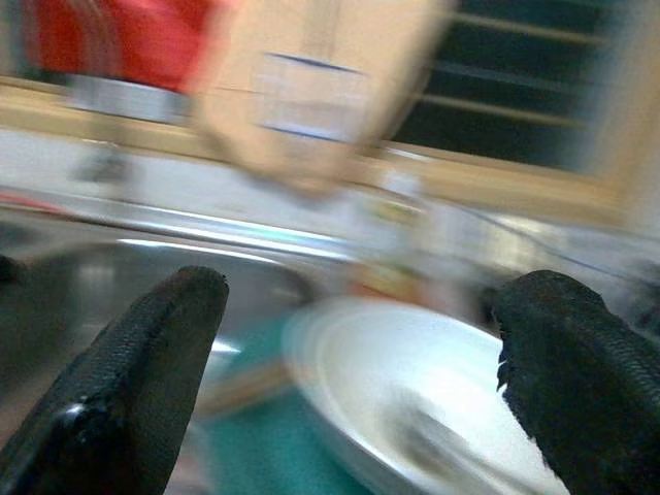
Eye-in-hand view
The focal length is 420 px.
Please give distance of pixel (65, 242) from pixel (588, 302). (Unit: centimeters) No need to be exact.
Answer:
62 centimeters
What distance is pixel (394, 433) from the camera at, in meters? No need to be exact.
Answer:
0.26 meters
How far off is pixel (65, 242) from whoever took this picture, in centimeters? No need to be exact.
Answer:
55 centimeters
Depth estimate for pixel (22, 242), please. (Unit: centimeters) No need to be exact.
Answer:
56 centimeters
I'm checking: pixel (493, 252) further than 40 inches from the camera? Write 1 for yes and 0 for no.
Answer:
0
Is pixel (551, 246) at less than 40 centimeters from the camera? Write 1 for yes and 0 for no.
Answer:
0
